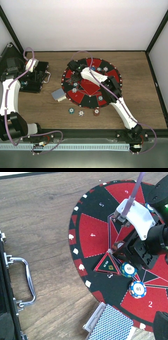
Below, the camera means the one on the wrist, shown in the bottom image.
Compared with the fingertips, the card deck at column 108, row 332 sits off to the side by five centimetres right.
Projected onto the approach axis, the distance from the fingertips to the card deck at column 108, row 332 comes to thirteen centimetres.
